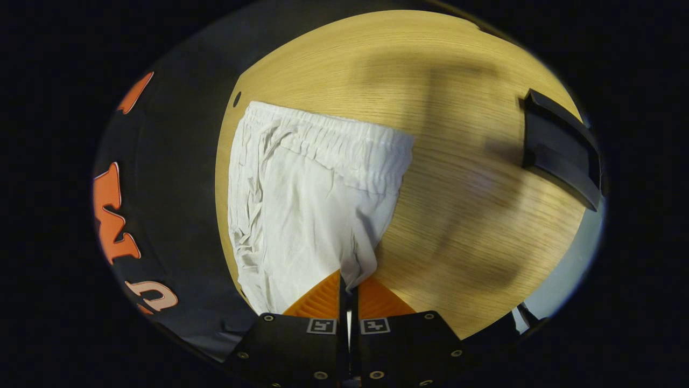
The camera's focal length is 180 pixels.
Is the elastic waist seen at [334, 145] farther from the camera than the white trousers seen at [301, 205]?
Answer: No
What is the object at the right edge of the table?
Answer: A black, block-like object.
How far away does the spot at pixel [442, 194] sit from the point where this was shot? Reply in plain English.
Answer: That's 0.106 metres.
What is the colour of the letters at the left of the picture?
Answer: The letters are mostly orange.
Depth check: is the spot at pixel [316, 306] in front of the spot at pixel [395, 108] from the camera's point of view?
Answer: Yes
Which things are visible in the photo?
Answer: A garment with a gathered waist, a wooden table, a black object, some large letters and the gripper are visible.
